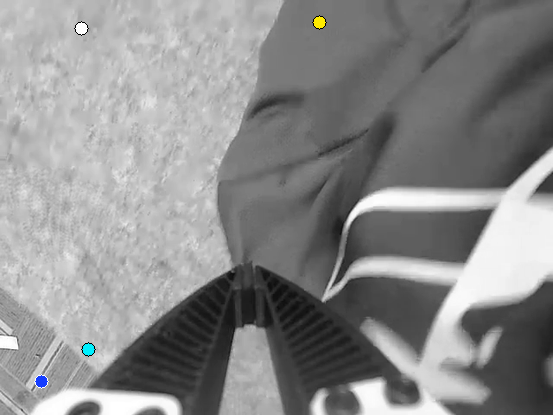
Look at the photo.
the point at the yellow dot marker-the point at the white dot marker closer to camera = point at the yellow dot marker
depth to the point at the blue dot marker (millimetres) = 1088
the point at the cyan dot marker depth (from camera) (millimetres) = 222
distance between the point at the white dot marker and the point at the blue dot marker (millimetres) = 1195
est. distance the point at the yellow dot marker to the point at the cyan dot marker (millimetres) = 209
